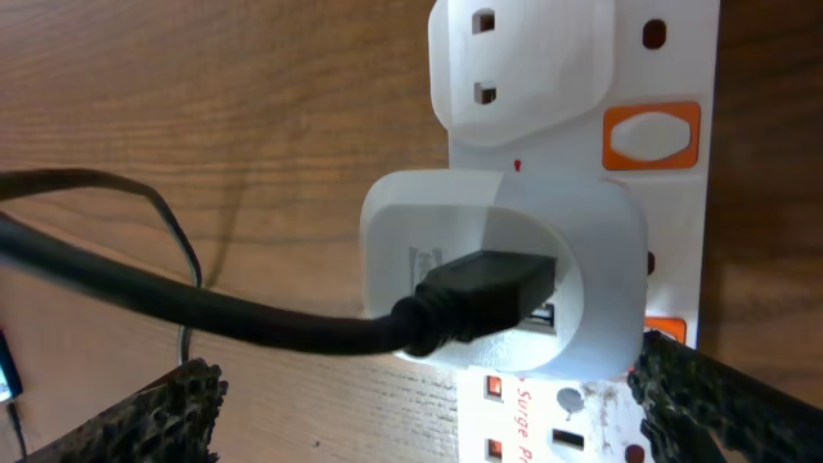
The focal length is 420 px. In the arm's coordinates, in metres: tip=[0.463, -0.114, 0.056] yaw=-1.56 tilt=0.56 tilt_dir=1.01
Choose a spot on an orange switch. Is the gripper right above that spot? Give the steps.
Orange switch: at (652, 135)
Going straight down, the gripper lands at: (426, 364)
Offset right in the picture ≈ 0.046 m
Offset up in the picture ≈ 0.057 m
Picture right, in the arm's axes = (cos(yaw), sin(yaw)) = (cos(-1.56), sin(-1.56)) = (0.011, -1.000)
Picture up, in the arm's axes = (-sin(yaw), cos(yaw)) = (1.000, 0.011)
Move = offset right × picture right + offset up × picture up = 0.046 × (0.011, -1.000) + 0.057 × (1.000, 0.011) = (0.058, -0.045) m
Target = tip + move = (0.463, -0.114) + (0.058, -0.045) = (0.521, -0.159) m
Distance to move = √(0.058² + (-0.045)²) = 0.073 m
Lined up (within 0.02 m)? 0.073 ≥ 0.02, so no
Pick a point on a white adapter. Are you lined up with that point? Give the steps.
White adapter: at (602, 283)
Going straight down, the gripper lands at: (426, 364)
Offset right in the picture ≈ 0.038 m
Offset up in the picture ≈ 0.027 m
Picture right, in the arm's axes = (cos(yaw), sin(yaw)) = (cos(-1.56), sin(-1.56)) = (0.011, -1.000)
Picture up, in the arm's axes = (-sin(yaw), cos(yaw)) = (1.000, 0.011)
Move = offset right × picture right + offset up × picture up = 0.038 × (0.011, -1.000) + 0.027 × (1.000, 0.011) = (0.027, -0.038) m
Target = tip + move = (0.463, -0.114) + (0.027, -0.038) = (0.490, -0.152) m
Distance to move = √(0.027² + (-0.038)²) = 0.047 m
Lined up (within 0.02 m)? 0.047 ≥ 0.02, so no
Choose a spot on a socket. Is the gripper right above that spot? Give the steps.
Socket: at (669, 52)
Going straight down, the gripper lands at: (426, 364)
Offset right in the picture ≈ 0.048 m
Offset up in the picture ≈ 0.075 m
Picture right, in the arm's axes = (cos(yaw), sin(yaw)) = (cos(-1.56), sin(-1.56)) = (0.011, -1.000)
Picture up, in the arm's axes = (-sin(yaw), cos(yaw)) = (1.000, 0.011)
Move = offset right × picture right + offset up × picture up = 0.048 × (0.011, -1.000) + 0.075 × (1.000, 0.011) = (0.076, -0.047) m
Target = tip + move = (0.463, -0.114) + (0.076, -0.047) = (0.539, -0.161) m
Distance to move = √(0.076² + (-0.047)²) = 0.089 m
Lined up (within 0.02 m)? 0.089 ≥ 0.02, so no
